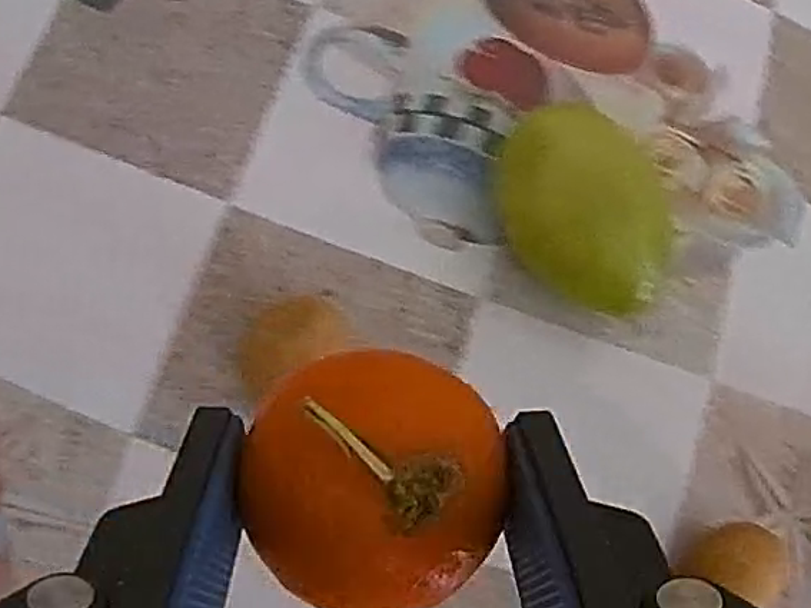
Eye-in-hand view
Query: Tell me if the green fruit at (581,190) is wider than 9 cm.
(a) Yes
(b) No
Result: b
Query: For my depth test, please say which of the green fruit at (581,190) and the orange at (328,527) is the farther object.
(a) the orange
(b) the green fruit
Result: b
